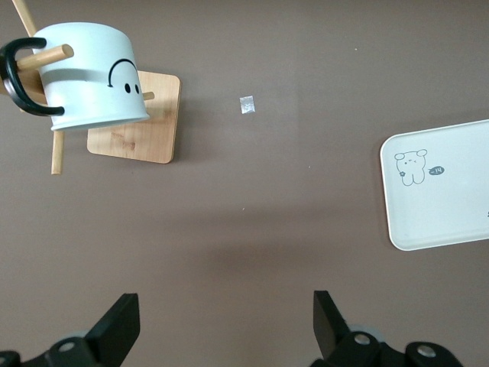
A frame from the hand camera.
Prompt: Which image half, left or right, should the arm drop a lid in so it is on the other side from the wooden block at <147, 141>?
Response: Right.

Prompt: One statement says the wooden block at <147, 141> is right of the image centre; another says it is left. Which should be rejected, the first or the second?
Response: The first.

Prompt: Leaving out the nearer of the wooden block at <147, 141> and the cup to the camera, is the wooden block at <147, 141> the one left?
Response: Yes.

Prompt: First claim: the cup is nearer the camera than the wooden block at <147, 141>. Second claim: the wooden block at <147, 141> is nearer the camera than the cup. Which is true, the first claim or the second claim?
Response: The first claim.

